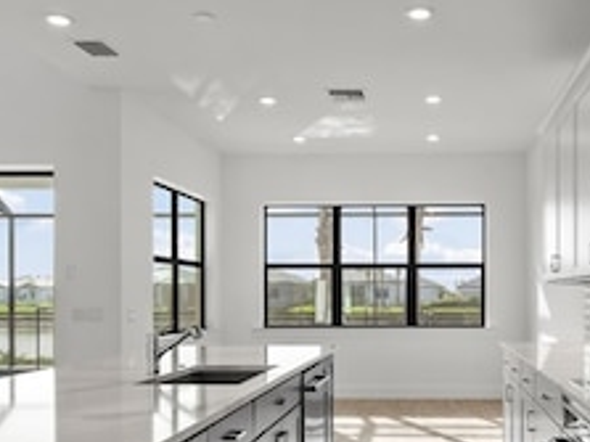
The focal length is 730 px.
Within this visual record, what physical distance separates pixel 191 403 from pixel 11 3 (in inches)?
117

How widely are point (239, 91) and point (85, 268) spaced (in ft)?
6.05

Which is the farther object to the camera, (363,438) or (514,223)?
(514,223)

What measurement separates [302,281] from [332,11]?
15.2 feet

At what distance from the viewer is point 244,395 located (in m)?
2.55

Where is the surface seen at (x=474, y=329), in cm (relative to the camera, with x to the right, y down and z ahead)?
(206, 123, 800)

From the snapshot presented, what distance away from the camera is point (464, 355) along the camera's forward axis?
7.98 metres

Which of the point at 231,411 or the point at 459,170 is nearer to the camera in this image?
the point at 231,411

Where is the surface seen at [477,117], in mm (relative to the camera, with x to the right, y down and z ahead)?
(1671, -912, 6540)

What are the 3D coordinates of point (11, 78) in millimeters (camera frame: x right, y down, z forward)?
(-2151, -1079, 6440)

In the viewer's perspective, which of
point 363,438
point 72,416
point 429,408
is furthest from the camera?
point 429,408

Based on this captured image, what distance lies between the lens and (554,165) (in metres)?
4.38

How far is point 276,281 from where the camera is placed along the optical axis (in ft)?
28.2

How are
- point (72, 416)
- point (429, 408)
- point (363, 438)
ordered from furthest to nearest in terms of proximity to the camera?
point (429, 408) > point (363, 438) > point (72, 416)

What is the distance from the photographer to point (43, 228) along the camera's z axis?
6.54 m

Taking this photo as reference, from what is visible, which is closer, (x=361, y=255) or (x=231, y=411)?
(x=231, y=411)

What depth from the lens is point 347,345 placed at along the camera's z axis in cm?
830

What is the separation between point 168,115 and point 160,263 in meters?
1.35

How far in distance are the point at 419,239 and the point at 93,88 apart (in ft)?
12.4

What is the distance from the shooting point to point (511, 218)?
8.00 m

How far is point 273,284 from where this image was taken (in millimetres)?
8596

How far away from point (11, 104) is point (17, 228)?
1001mm

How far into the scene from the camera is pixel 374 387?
26.7 ft
